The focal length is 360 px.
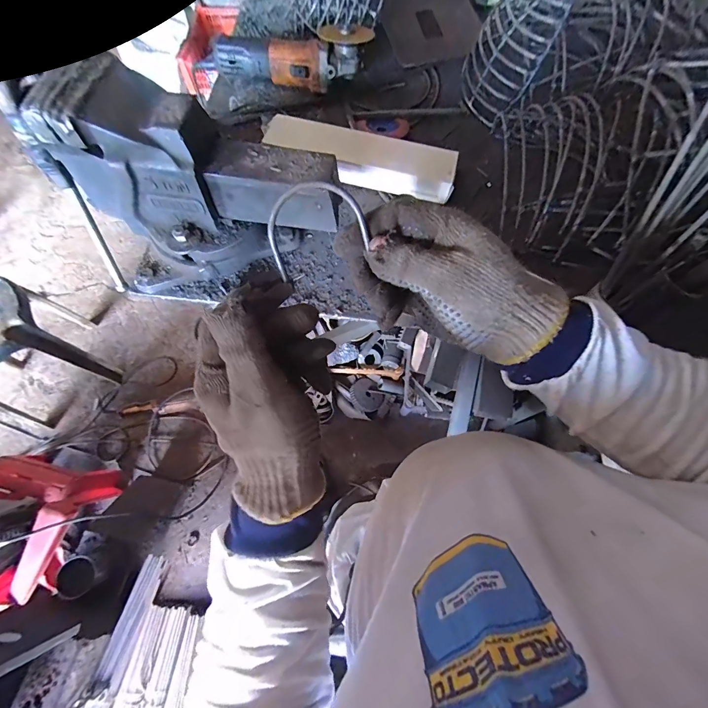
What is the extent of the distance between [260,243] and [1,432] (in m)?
1.441

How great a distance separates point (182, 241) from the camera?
46.6 cm

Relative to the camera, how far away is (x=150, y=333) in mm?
1464

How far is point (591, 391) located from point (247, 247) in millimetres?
447

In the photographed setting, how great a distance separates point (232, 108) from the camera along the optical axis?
2.130ft

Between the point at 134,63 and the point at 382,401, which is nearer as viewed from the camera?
the point at 382,401

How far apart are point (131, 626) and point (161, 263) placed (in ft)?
2.544

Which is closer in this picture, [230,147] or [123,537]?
[230,147]

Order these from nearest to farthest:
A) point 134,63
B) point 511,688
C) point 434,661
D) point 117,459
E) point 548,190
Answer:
point 511,688
point 434,661
point 548,190
point 117,459
point 134,63

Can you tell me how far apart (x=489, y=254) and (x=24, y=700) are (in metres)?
1.074

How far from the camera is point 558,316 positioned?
0.233 m

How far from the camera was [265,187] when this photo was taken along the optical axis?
42.2 cm

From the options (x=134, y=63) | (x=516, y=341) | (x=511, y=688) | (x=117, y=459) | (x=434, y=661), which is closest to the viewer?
(x=511, y=688)

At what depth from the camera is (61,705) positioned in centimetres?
67.4

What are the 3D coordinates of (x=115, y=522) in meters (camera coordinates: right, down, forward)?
(-0.672, 0.476, 1.012)

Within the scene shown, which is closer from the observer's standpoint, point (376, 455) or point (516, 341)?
point (516, 341)

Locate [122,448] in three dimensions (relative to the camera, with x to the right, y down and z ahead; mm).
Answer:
(-835, 342, 1293)

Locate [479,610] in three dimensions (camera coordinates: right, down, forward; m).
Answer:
(0.066, 0.135, 0.189)

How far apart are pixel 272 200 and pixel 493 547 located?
41.7cm

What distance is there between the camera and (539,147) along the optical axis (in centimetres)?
48.1

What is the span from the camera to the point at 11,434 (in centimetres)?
129.1

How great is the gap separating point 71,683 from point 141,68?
2.061 meters

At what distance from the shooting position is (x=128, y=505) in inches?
48.47
